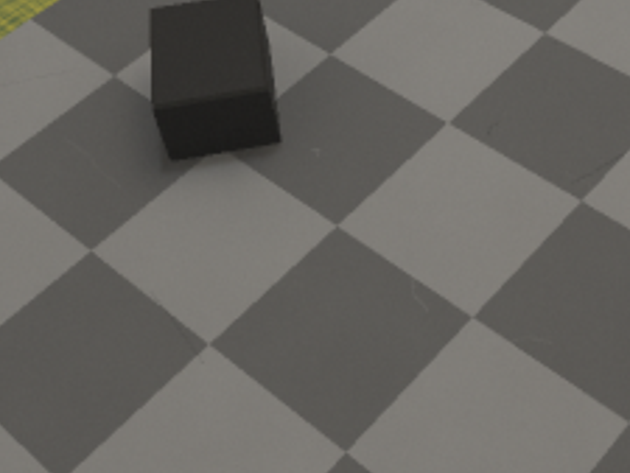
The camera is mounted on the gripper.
The real-world distance between the spot at pixel (418, 121) and the block seen at (214, 76) is approximately 5.2 centimeters.
Between the spot at pixel (37, 440) and the spot at pixel (29, 152), the one more in the foreground is the spot at pixel (37, 440).
Of the spot at pixel (373, 460) and the spot at pixel (418, 121), the one nearer the lens is the spot at pixel (373, 460).
The depth of the block seen at (214, 76) is 27.6 centimeters.
A straight line from the spot at pixel (37, 440) to the spot at pixel (373, 460) would be 7.1 centimeters long.
In the real scene, the spot at pixel (261, 202) and the spot at pixel (54, 317) are separated by 5.4 centimeters, point to point.
